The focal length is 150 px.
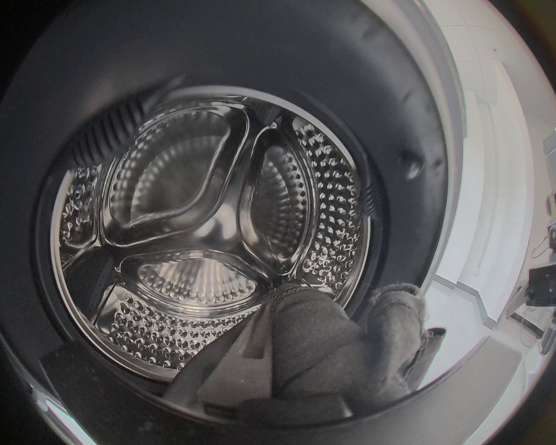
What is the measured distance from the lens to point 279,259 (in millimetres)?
388

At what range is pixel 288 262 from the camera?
0.397 metres
